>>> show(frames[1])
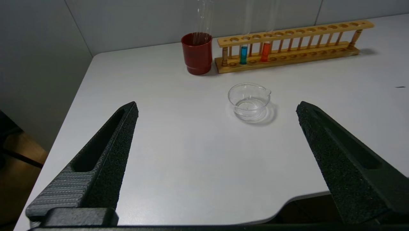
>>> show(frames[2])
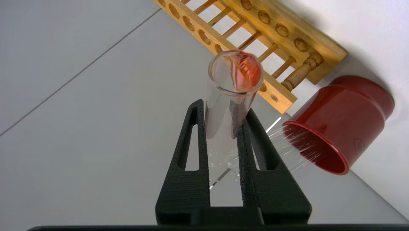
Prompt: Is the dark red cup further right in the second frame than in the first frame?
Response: yes

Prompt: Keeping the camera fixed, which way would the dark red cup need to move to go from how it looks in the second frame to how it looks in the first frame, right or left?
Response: left

